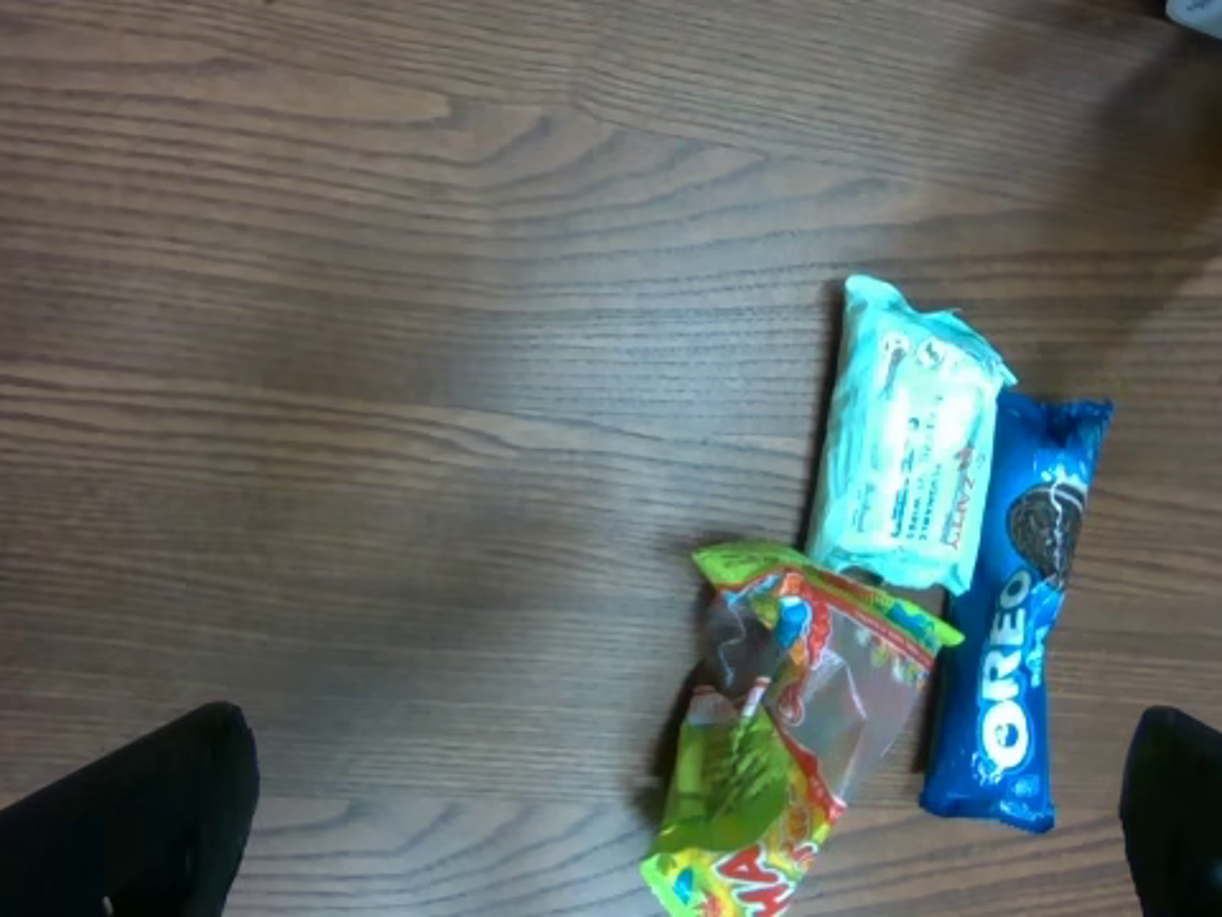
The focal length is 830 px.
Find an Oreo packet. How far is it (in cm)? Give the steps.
Position in the image: (989, 755)
Endpoints: (987, 815), (1044, 403)
Span in the image = sqrt((1044 - 987)**2 + (815 - 403)**2) = 416 px
Physical span ~ 18.0 cm
Distance = focal length * physical span / span in the image = 830 * 18.0 / 416 = 35.9 cm
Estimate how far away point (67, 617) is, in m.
0.309
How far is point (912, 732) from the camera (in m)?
0.381
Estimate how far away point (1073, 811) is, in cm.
40.1
